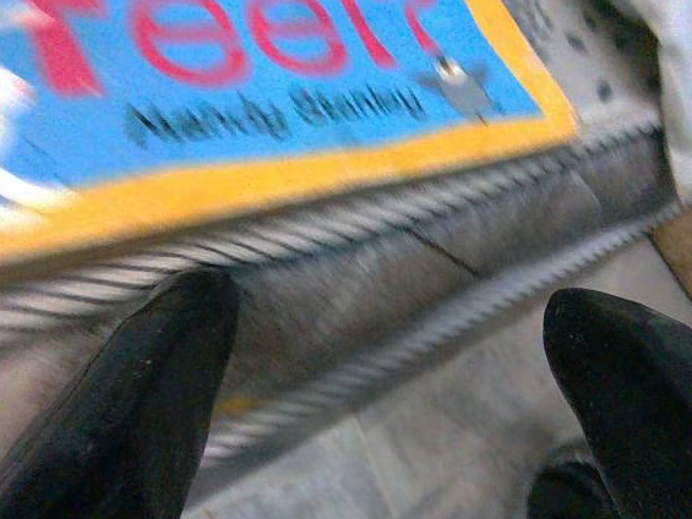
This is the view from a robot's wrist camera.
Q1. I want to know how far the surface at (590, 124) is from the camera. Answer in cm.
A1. I'd say 15.0 centimetres.

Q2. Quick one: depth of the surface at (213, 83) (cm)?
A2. Depth: 10.2 centimetres.

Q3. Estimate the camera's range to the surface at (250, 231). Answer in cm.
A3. Estimated at 10.0 centimetres.

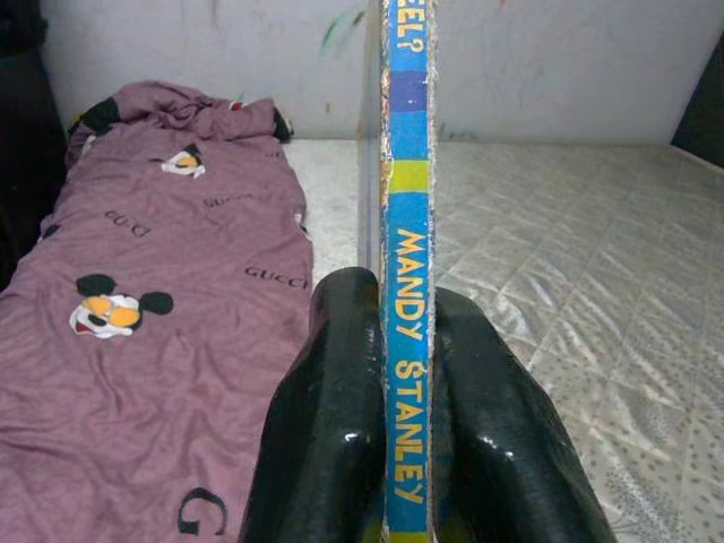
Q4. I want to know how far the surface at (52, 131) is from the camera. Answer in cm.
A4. I'd say 105.5 centimetres.

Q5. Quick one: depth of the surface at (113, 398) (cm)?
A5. Depth: 48.8 centimetres.

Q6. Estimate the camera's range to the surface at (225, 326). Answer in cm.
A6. Estimated at 58.8 centimetres.

